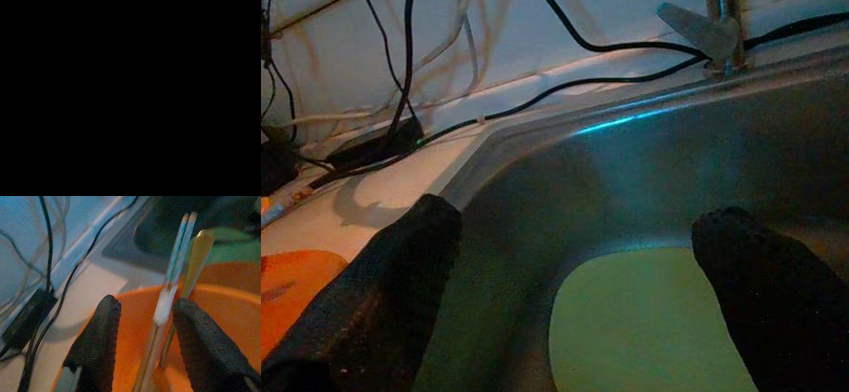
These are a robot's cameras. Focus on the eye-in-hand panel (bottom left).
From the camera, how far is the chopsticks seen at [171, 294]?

13.5 cm.

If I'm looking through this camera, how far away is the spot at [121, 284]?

30.4 cm.

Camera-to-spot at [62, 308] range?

35.0 cm.

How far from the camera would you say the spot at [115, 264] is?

34.8 cm.

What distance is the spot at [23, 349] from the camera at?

33.3 cm.

